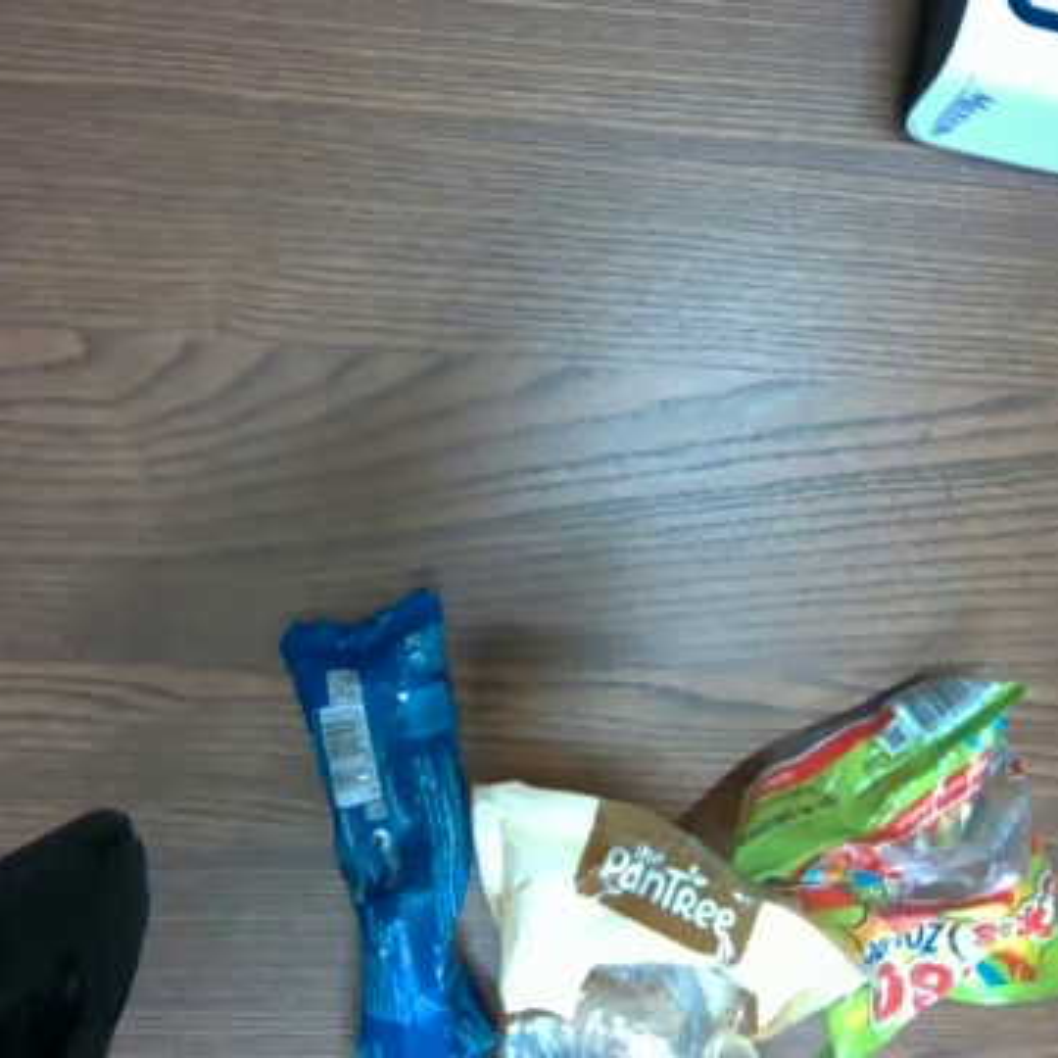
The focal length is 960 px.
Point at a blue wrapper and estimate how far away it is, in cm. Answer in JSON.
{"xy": [365, 665], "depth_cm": 34.7}
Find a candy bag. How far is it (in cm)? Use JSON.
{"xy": [886, 821], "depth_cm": 36.5}
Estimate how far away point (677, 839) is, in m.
0.353
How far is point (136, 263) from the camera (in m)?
0.350
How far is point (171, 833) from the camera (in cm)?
36.5
